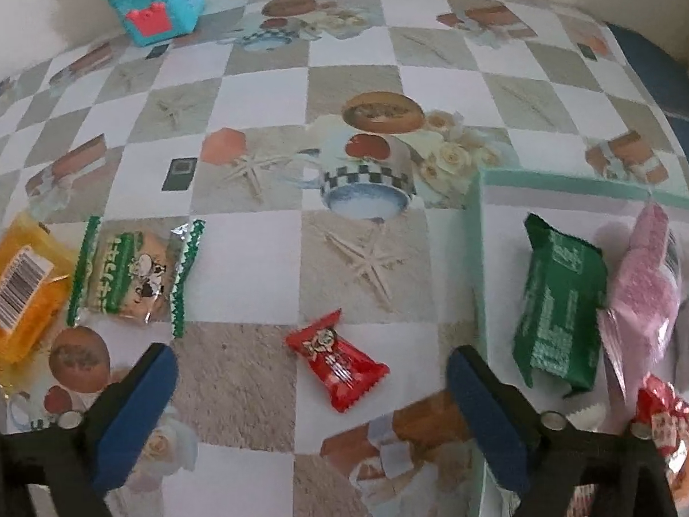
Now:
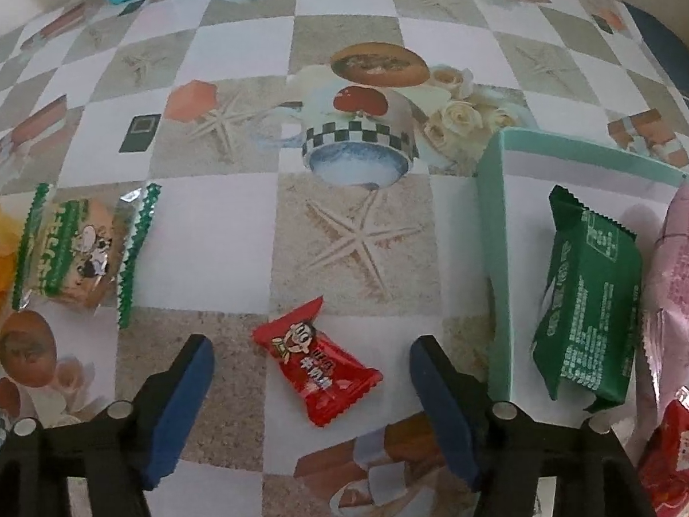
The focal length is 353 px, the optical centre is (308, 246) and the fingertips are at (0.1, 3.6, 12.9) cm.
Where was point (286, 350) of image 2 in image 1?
[314, 350]
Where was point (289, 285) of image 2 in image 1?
[314, 300]
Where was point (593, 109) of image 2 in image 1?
[571, 139]
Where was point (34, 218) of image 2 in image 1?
[89, 246]
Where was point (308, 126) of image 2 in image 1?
[325, 170]
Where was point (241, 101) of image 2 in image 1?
[267, 148]
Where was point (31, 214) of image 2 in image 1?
[86, 243]
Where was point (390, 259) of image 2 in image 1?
[393, 278]
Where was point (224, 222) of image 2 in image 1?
[259, 250]
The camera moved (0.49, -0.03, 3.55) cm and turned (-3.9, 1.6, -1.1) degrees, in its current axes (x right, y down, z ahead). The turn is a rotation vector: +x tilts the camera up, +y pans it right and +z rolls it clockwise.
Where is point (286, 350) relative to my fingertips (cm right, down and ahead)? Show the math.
In image 1: (314, 350)
Lens distortion: small
With the camera's turn undone = (314, 350) rotated by (3.9, -1.6, 1.1) degrees = (302, 324)
Parallax in y = 324 − 350 = -26 px
Pixels from centre = 324 − 246 = 78 px
Depth = (focal length × move down − pixels from centre × move ahead) / parallax = (353 × (-0.03) − 78 × 3.55) / (-26) = (-10.59 − 276.9) / (-26) = -287.49 / (-26) = 11.1 cm
Right of the camera = (x − centre x) × depth / focal length = (286 − 308) × 11.1 / 353 = -0.7 cm
Down from the camera = (y − centre y) × depth / focal length = (350 − 246) × 11.1 / 353 = 3.3 cm
Offset = (right, down, depth) − fingertips = (-0.7, 3.3, 11.1) − (0.1, 3.6, 12.9) = (-0.8, -0.3, -1.8) cm
Between the fingers? yes
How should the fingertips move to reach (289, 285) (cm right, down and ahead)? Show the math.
In image 1: (314, 300)
Lens distortion: small
With the camera's turn undone = (314, 300) rotated by (3.9, -1.6, 1.1) degrees = (303, 276)
Parallax in x = 303 − 289 = 14 px
Pixels from centre = 303 − 308 = -5 px
Depth = (focal length × move right − pixels from centre × move ahead) / parallax = (353 × 0.49 − (-5) × 3.55) / 14 = (172.97 − (-17.75)) / 14 = 190.72 / 14 = 13.6 cm
Right of the camera = (x − centre x) × depth / focal length = (289 − 308) × 13.6 / 353 = -0.7 cm
Down from the camera = (y − centre y) × depth / focal length = (285 − 246) × 13.6 / 353 = 1.5 cm
Offset = (right, down, depth) − fingertips = (-0.7, 1.5, 13.6) − (0.1, 3.6, 12.9) = (-0.8, -2.1, 0.7) cm
Between the fingers? no
